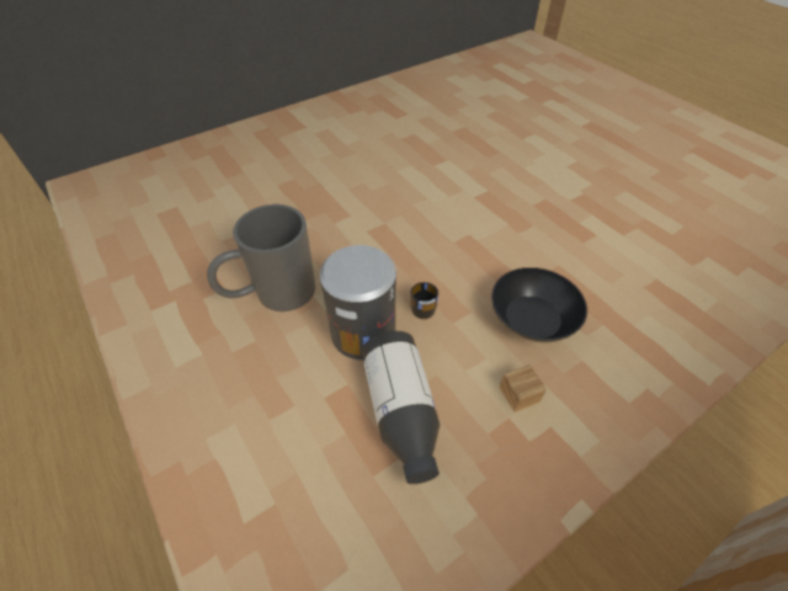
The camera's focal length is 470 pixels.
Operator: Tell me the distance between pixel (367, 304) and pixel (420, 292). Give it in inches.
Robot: 5.2 inches.
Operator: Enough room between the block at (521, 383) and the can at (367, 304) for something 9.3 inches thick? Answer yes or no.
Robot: No.
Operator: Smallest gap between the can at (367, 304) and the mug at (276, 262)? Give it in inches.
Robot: 1.7 inches.
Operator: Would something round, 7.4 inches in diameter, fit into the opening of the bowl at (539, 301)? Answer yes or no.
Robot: No.
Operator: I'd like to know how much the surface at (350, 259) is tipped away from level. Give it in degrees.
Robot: 0°.
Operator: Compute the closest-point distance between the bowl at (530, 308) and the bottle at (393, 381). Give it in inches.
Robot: 3.8 inches.
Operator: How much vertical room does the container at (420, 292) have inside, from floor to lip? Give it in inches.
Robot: 1.1 inches.
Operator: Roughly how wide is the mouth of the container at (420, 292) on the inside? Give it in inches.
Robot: 1.2 inches.
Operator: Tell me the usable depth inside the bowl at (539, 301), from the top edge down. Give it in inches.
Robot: 1.1 inches.
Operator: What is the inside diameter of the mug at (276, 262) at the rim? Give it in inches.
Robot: 2.7 inches.
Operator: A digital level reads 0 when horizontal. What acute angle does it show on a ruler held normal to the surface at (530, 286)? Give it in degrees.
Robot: 42°.
